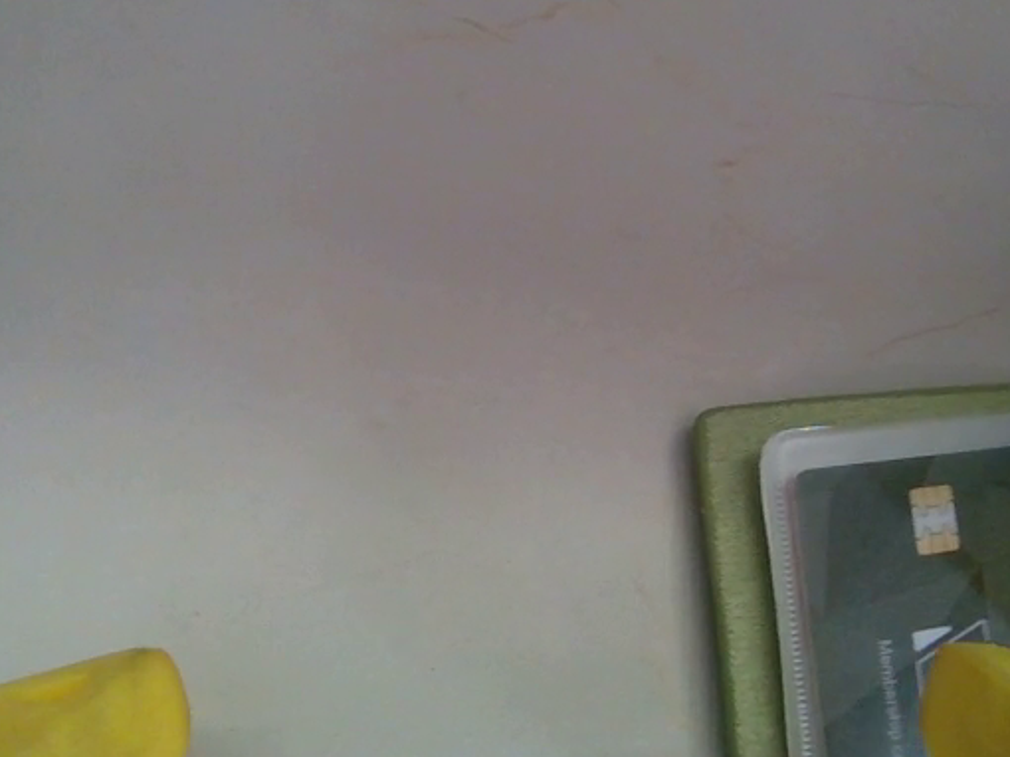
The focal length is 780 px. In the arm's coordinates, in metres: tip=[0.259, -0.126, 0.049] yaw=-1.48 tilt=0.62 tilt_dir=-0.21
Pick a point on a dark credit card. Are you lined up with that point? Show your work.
Dark credit card: at (923, 551)
Going straight down, the gripper lands at: (507, 638)
Offset right in the image ≈ 0.069 m
Offset up in the image ≈ 0.013 m
Image right, in the arm's axes = (cos(yaw), sin(yaw)) = (cos(-1.48), sin(-1.48)) = (0.091, -0.996)
Image up, in the arm's axes = (-sin(yaw), cos(yaw)) = (0.996, 0.091)
Move = offset right × image right + offset up × image up = 0.069 × (0.091, -0.996) + 0.013 × (0.996, 0.091) = (0.019, -0.068) m
Goal = tip + move = (0.259, -0.126) + (0.019, -0.068) = (0.278, -0.194) m
Distance to move = √(0.019² + (-0.068)²) = 0.071 m
Lined up (within 0.02 m)? 0.071 ≥ 0.02, so no
